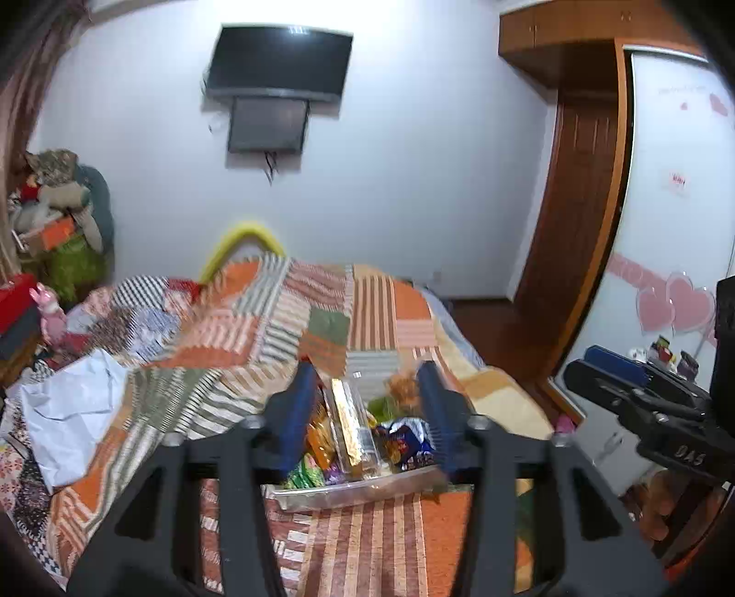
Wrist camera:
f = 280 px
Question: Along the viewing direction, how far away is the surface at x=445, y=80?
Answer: approx. 52.3 inches

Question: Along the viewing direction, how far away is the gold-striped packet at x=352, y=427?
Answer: approx. 11.0 inches

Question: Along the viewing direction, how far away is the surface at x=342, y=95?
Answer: approx. 46.7 inches

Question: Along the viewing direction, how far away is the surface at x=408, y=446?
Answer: approx. 10.0 inches

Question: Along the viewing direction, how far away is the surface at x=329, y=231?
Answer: approx. 62.7 inches

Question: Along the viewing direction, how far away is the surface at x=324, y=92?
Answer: approx. 45.1 inches

